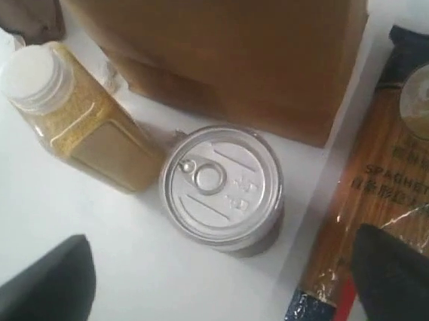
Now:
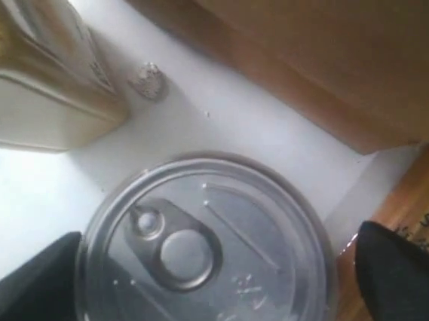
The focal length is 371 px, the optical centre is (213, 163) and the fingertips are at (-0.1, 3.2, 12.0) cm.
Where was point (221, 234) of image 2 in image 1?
[224, 163]
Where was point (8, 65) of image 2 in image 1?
[114, 117]
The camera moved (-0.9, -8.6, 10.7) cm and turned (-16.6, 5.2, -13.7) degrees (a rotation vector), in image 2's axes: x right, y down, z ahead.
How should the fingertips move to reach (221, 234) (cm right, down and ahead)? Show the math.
Match in image 1: (224, 163)
Lens distortion: small
Corrected for the turn = (224, 163) rotated by (16.6, -5.2, 13.7) degrees = (203, 52)
Disparity in y = 52 - 234 = -182 px
Pixels from centre = 52 - 163 = -111 px
Depth = (focal length * move down - pixels from centre * move ahead) / disparity = (371 * (-8.6) - (-111) * 10.7) / (-182) = (-3190.6 - (-1187.7)) / (-182) = -2002.9 / (-182) = 11.0 cm
Right of the camera = (x - centre x) * depth / focal length = (221 - 213) * 11.0 / 371 = 0.2 cm
Down from the camera = (y - centre y) * depth / focal length = (234 - 163) * 11.0 / 371 = 2.1 cm
Offset = (right, down, depth) - fingertips = (0.2, 2.1, 11.0) - (-0.1, 3.2, 12.0) = (0.3, -1.1, -1.0) cm
Between the fingers? maybe
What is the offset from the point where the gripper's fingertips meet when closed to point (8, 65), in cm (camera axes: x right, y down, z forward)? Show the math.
Match in image 1: (114, 117)
Lens distortion: small
Corrected for the turn = (114, 117) rotated by (16.6, -5.2, 13.7) degrees = (95, -32)
Disparity in y = -32 - 65 = -97 px
Pixels from centre = -32 - 163 = -195 px
Depth = (focal length * move down - pixels from centre * move ahead) / disparity = (371 * (-8.6) - (-195) * 10.7) / (-97) = (-3190.6 - (-2086.5)) / (-97) = -1104.1 / (-97) = 11.4 cm
Right of the camera = (x - centre x) * depth / focal length = (8 - 213) * 11.4 / 371 = -6.3 cm
Down from the camera = (y - centre y) * depth / focal length = (65 - 163) * 11.4 / 371 = -3.0 cm
Offset = (right, down, depth) - fingertips = (-6.3, -3.0, 11.4) - (-0.1, 3.2, 12.0) = (-6.2, -6.2, -0.6) cm
Between the fingers? no
